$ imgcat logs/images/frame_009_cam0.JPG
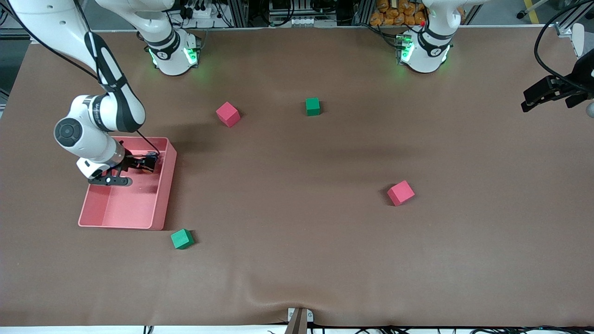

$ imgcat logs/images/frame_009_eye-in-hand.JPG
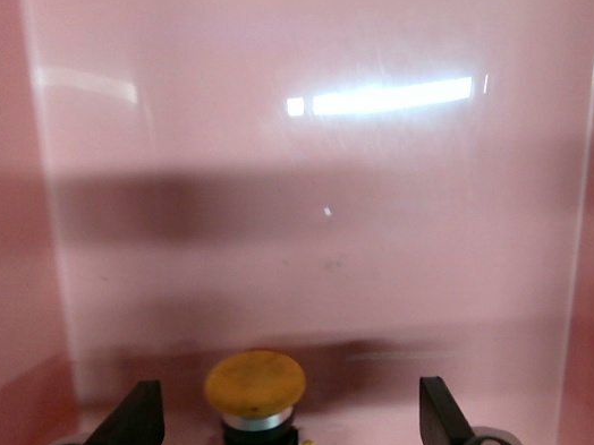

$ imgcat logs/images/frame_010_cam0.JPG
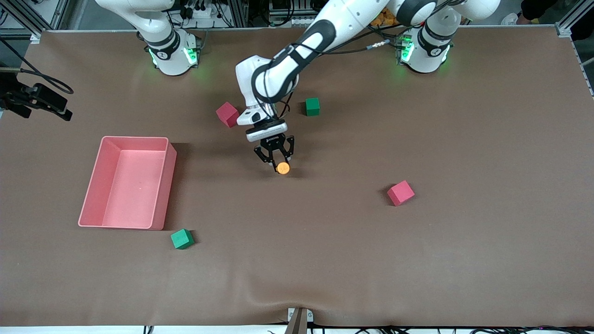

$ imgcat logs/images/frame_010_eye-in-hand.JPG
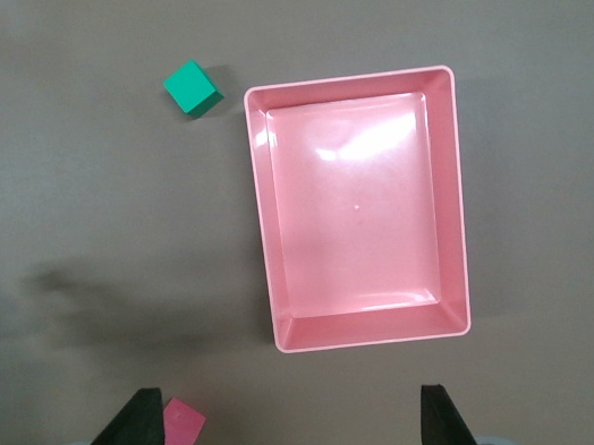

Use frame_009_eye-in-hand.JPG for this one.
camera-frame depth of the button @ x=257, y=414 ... 16.0 centimetres
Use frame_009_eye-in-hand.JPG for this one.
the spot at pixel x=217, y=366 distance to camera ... 18.9 centimetres
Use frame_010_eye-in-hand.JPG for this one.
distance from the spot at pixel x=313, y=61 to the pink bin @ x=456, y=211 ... 27.3 centimetres
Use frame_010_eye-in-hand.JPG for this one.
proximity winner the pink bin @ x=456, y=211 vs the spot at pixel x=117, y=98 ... The pink bin @ x=456, y=211
